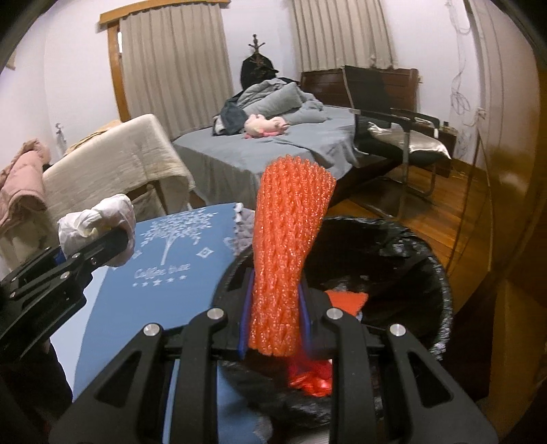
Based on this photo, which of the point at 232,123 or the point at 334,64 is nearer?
the point at 232,123

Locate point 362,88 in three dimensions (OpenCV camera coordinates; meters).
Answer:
(0.552, -0.853, 1.035)

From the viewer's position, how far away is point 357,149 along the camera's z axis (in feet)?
3.896

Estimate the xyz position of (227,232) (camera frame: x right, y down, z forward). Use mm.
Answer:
(-101, 18, 442)

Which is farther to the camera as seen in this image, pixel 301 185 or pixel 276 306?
pixel 301 185

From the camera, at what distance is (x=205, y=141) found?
5.044ft

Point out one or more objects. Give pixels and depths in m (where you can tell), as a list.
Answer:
- black-lined bin (427, 273): 0.239 m
- orange foam net (291, 260)

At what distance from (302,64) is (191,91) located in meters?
1.619

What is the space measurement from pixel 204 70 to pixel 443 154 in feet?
9.252

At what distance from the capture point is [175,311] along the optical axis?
27.8cm

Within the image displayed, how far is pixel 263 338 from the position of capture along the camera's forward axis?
8.8cm

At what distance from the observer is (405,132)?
805 mm

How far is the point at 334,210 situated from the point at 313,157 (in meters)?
0.400

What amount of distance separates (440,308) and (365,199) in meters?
1.260

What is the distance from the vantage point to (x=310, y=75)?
2435 millimetres

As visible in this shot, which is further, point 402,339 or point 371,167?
point 371,167

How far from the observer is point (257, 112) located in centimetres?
154.8

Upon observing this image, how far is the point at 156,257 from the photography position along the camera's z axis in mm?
389
